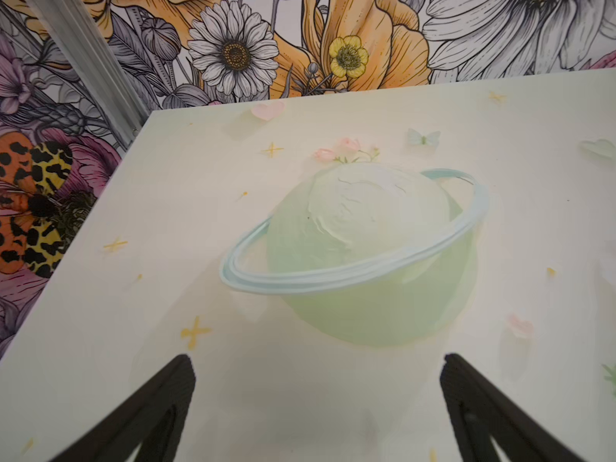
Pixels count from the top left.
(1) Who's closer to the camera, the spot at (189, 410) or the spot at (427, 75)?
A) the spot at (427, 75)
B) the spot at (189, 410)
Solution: B
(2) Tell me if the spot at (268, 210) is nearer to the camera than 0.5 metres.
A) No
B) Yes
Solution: B
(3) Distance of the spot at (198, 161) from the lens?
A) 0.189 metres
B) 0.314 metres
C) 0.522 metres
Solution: B
